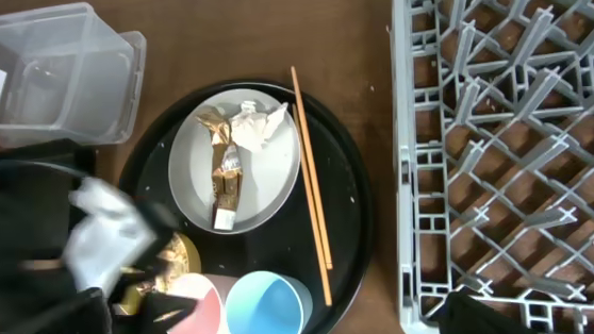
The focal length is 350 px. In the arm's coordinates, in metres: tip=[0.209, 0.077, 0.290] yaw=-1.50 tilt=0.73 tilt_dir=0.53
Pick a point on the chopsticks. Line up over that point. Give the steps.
Chopsticks: at (311, 183)
Going straight down, the gripper lands at: (375, 271)
Gap right in the image ≈ -0.065 m
Gap up in the image ≈ 0.099 m
Image right, in the arm's axes = (cos(yaw), sin(yaw)) = (cos(-1.50), sin(-1.50)) = (0.071, -0.997)
Image up, in the arm's axes = (-sin(yaw), cos(yaw)) = (0.997, 0.071)
Move = gap right · image right + gap up · image up = -0.065 · (0.071, -0.997) + 0.099 · (0.997, 0.071) = (0.094, 0.072) m
New position = tip + move = (0.209, 0.077) + (0.094, 0.072) = (0.303, 0.149) m
Length of the move = √(0.094² + 0.072²) = 0.118 m
Already lined up (within 0.02 m)? 0.118 ≥ 0.02, so no
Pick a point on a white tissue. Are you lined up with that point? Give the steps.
White tissue: at (250, 126)
Going straight down, the gripper lands at: (375, 271)
Gap right in the image ≈ -0.129 m
Gap up in the image ≈ 0.169 m
Image right, in the arm's axes = (cos(yaw), sin(yaw)) = (cos(-1.50), sin(-1.50)) = (0.071, -0.997)
Image up, in the arm's axes = (-sin(yaw), cos(yaw)) = (0.997, 0.071)
Move = gap right · image right + gap up · image up = -0.129 · (0.071, -0.997) + 0.169 · (0.997, 0.071) = (0.159, 0.141) m
New position = tip + move = (0.209, 0.077) + (0.159, 0.141) = (0.368, 0.218) m
Length of the move = √(0.159² + 0.141²) = 0.213 m
Lined up (within 0.02 m)? 0.213 ≥ 0.02, so no
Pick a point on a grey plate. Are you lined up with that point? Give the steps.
Grey plate: at (264, 181)
Going straight down, the gripper lands at: (375, 271)
Gap right in the image ≈ -0.128 m
Gap up in the image ≈ 0.108 m
Image right, in the arm's axes = (cos(yaw), sin(yaw)) = (cos(-1.50), sin(-1.50)) = (0.071, -0.997)
Image up, in the arm's axes = (-sin(yaw), cos(yaw)) = (0.997, 0.071)
Move = gap right · image right + gap up · image up = -0.128 · (0.071, -0.997) + 0.108 · (0.997, 0.071) = (0.099, 0.135) m
New position = tip + move = (0.209, 0.077) + (0.099, 0.135) = (0.308, 0.212) m
Length of the move = √(0.099² + 0.135²) = 0.167 m
Lined up (within 0.02 m)? 0.167 ≥ 0.02, so no
